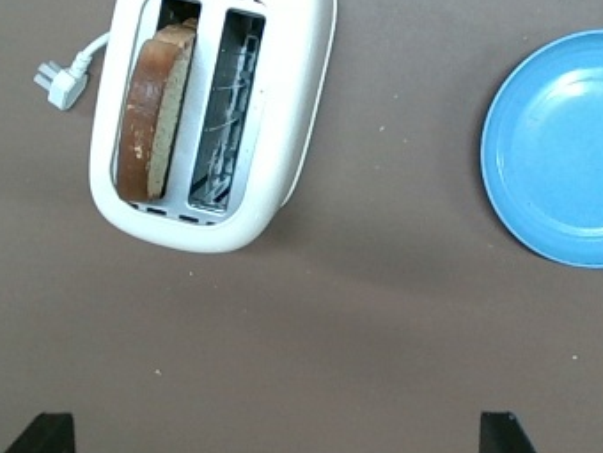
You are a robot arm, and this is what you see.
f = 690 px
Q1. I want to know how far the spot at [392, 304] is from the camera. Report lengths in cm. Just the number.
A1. 62.2

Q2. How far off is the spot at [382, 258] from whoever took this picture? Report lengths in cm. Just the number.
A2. 61.3

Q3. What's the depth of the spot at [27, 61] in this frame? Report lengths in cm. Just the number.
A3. 59.8

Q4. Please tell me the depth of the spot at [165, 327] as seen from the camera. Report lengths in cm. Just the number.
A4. 64.5

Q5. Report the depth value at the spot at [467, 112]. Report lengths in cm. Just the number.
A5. 57.8

